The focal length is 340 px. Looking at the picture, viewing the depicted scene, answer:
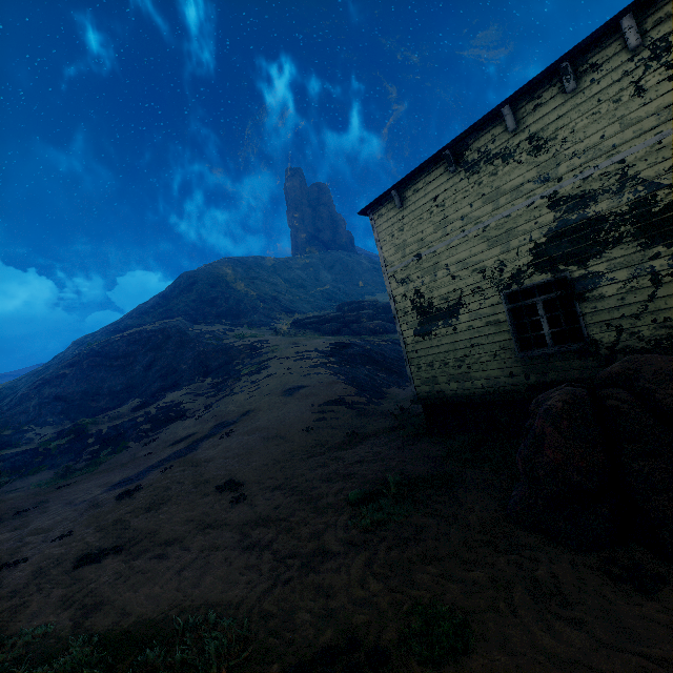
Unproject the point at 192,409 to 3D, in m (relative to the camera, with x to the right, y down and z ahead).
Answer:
(-8.92, 4.54, 20.92)

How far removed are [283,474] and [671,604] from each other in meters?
7.79

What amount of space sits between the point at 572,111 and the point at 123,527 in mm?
12727

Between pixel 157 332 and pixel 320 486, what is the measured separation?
1181 inches

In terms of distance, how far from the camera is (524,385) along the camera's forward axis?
766cm

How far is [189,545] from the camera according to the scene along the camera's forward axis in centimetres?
616

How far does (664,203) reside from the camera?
18.2 ft

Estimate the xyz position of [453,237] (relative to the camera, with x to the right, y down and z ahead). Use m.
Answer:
(2.97, -2.52, 8.52)

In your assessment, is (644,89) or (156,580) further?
(644,89)

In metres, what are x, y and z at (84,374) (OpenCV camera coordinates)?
(-22.25, 3.39, 29.73)

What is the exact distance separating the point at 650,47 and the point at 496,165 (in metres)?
2.69

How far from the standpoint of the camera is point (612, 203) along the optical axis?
605 cm

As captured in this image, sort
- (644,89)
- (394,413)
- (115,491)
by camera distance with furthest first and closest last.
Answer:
(394,413)
(115,491)
(644,89)

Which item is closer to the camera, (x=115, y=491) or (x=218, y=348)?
(x=115, y=491)

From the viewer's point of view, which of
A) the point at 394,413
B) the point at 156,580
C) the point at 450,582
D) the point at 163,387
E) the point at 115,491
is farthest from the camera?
the point at 163,387

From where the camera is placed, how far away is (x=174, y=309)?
43438 mm

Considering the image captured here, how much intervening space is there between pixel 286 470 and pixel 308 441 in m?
2.53

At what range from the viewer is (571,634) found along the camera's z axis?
2.79m

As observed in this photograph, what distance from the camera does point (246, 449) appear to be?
11906 mm

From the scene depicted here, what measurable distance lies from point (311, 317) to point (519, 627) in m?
36.2

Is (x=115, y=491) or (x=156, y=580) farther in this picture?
(x=115, y=491)

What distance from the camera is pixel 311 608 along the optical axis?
3.81 metres

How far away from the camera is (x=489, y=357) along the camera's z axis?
26.9 feet
